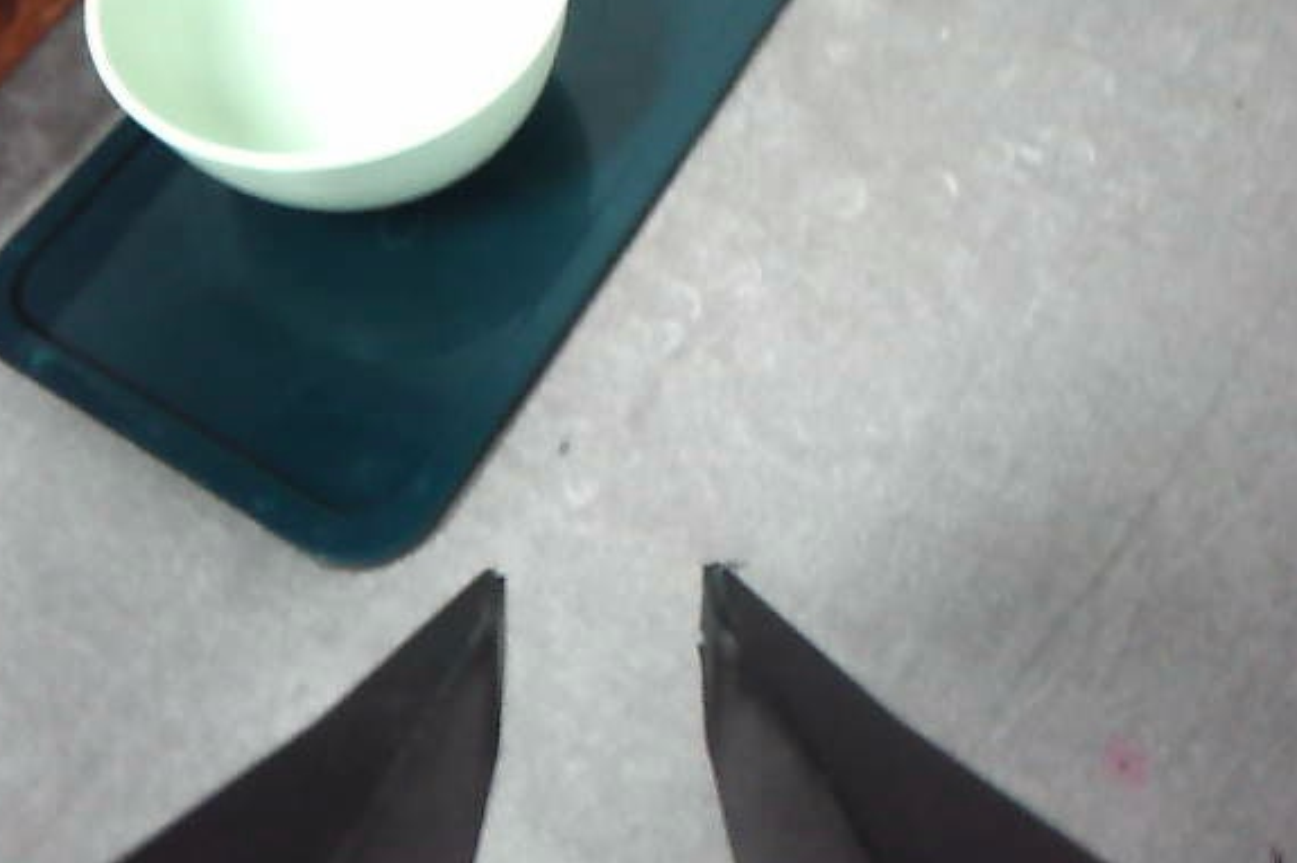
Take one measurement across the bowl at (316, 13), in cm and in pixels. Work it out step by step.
Physical size ≈ 13.0 cm
Opposite edges: (84, 13), (563, 13)
Size in the image = 563 − 84 = 479 px
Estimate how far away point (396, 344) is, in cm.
29.7
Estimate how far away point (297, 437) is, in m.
0.29
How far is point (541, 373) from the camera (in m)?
0.30
